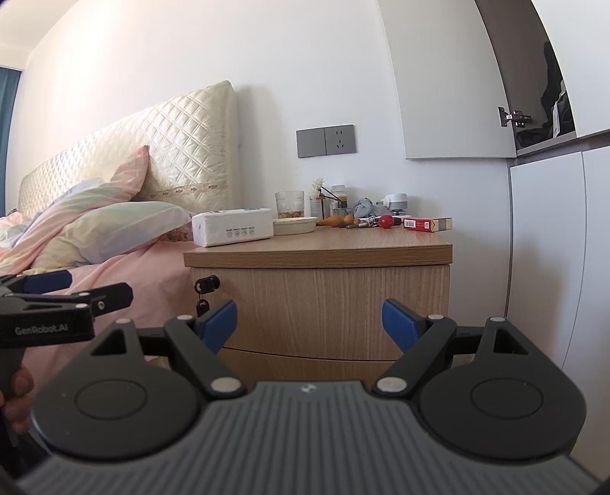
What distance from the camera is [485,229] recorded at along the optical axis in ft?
2.355

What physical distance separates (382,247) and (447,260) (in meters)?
0.086

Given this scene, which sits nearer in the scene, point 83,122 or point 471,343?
point 471,343

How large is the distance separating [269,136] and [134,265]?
56.7 cm

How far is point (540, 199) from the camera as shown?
515mm

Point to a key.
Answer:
(202,304)

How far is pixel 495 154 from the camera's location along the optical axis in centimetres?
66.1

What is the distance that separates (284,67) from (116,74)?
0.884 meters

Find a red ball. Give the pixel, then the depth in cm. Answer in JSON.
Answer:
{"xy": [386, 221], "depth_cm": 56.9}

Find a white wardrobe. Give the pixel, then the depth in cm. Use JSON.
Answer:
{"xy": [548, 248], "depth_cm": 48.5}

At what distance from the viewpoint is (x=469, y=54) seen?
0.627 m

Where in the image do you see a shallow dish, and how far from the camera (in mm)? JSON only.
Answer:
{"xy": [295, 225], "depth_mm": 587}

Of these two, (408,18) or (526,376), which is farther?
(408,18)

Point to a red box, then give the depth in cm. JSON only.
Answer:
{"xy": [426, 223], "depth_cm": 45.7}

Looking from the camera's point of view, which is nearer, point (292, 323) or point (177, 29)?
point (292, 323)

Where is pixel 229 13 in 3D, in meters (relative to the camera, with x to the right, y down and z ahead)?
(-0.308, -0.853, 0.805)

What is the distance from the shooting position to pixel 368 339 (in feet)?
1.224

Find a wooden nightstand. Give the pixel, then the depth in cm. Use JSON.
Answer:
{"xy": [316, 248], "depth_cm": 38.5}

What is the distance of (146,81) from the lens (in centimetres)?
91.5

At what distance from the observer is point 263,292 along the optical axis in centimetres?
40.7

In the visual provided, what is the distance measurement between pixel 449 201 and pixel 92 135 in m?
1.402

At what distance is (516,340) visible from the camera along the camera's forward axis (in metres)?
0.066

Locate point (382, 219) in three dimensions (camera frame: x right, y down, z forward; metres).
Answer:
(0.150, -0.036, 0.574)
